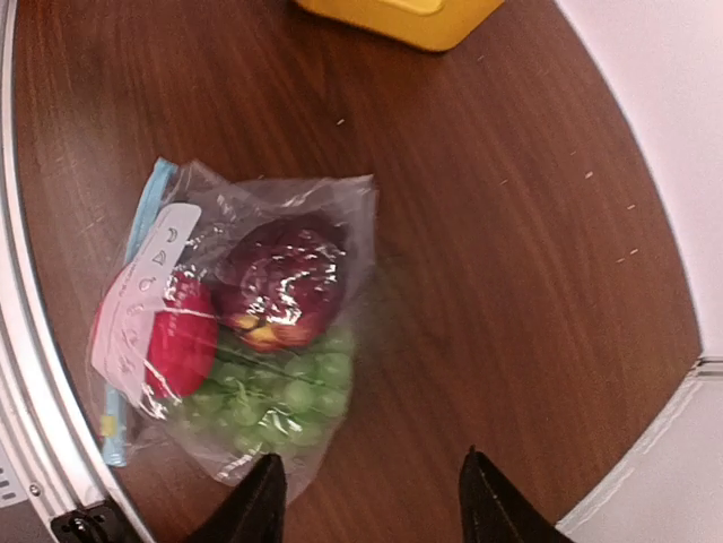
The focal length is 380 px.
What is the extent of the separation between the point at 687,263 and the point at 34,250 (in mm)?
770

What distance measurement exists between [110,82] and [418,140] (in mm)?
277

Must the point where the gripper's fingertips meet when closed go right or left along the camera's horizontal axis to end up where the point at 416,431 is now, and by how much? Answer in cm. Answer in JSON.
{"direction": "right", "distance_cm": 3.7}

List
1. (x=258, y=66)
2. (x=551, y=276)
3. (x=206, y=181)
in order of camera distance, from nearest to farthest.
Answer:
(x=206, y=181)
(x=258, y=66)
(x=551, y=276)

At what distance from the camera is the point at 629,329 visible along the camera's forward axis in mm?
372

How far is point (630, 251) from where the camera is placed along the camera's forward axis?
39.0cm

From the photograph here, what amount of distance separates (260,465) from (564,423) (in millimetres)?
345

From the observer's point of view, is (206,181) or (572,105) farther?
(572,105)

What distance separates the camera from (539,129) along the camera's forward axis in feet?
1.214

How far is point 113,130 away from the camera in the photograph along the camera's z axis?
24.6cm

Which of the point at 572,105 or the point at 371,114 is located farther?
the point at 572,105

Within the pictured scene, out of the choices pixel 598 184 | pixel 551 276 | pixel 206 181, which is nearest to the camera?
pixel 206 181

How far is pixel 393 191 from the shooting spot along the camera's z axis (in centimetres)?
30.6

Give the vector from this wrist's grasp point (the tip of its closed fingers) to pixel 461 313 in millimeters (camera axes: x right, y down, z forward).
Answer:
(76, -18, 216)

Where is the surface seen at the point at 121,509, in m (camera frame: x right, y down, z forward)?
(-0.184, 0.180, 0.206)

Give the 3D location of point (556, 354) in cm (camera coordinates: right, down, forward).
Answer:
(18.2, 8.2, 33.3)

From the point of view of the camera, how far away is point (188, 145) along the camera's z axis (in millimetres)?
263

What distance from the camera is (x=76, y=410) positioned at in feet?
0.690

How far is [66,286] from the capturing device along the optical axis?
0.221m

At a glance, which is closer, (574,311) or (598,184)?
(574,311)

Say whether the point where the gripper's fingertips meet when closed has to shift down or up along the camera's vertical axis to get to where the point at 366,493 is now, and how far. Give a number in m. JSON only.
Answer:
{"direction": "down", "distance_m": 0.120}

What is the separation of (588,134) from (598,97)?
83 millimetres

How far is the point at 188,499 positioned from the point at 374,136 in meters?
0.323

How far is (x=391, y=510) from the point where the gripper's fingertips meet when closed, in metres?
0.224

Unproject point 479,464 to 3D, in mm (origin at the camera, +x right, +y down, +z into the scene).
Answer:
(27, 47, 82)

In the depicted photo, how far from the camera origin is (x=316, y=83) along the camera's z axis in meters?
0.302

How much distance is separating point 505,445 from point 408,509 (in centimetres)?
10.4
